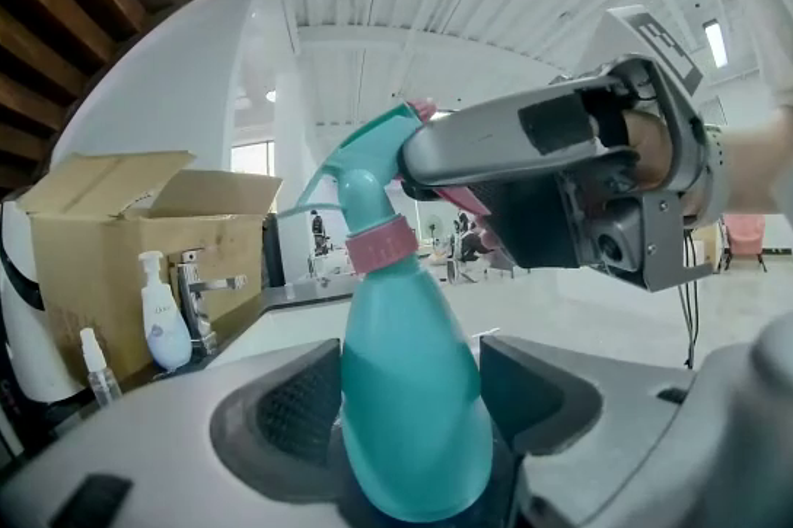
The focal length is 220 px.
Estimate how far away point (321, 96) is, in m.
2.420
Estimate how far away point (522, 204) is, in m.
0.127
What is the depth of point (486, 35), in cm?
170.0
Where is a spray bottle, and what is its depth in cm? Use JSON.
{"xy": [413, 403], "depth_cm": 8.5}
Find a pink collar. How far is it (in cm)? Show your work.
Position in the image: (382, 247)
Endpoints: (351, 259), (412, 231)
Span in pixels = sqrt((412 - 351)**2 + (259 - 231)**2) = 67 px
Real span ~ 3.3 cm
Distance = focal length * real span / span in pixels = 220 * 3.3 / 67 = 10.8 cm
